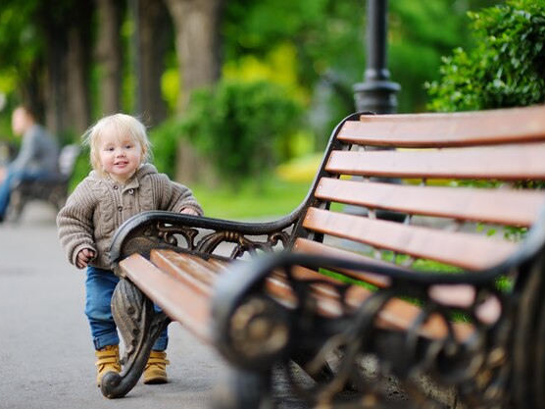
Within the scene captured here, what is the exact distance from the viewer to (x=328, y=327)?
257cm

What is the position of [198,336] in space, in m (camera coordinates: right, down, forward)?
(-0.21, 0.38, 2.76)

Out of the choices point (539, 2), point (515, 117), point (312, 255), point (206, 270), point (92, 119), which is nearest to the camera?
point (312, 255)

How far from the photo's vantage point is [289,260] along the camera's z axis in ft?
8.12

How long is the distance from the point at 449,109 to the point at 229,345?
13.1ft

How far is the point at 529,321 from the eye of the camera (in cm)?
267

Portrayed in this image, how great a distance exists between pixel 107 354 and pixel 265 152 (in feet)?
37.2

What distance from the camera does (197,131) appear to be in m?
15.6

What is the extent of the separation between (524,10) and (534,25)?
4.6 inches

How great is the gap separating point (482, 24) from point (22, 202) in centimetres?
1054

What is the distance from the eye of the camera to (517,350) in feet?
8.79

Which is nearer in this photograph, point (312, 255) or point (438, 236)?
point (312, 255)

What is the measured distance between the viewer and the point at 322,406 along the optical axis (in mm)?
2575

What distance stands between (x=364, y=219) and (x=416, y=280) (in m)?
1.29

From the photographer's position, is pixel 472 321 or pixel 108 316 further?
pixel 108 316

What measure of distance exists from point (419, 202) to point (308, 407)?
1132mm

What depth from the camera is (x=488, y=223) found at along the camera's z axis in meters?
3.07

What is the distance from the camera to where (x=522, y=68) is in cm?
531

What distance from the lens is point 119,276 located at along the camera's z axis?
4111mm

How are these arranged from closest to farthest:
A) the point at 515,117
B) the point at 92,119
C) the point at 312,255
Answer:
1. the point at 312,255
2. the point at 515,117
3. the point at 92,119

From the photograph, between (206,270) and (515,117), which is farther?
(206,270)

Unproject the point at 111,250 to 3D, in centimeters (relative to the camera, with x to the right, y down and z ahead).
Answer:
(-69, 20, 410)

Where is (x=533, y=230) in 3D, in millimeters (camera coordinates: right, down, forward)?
(713, 72, 2628)
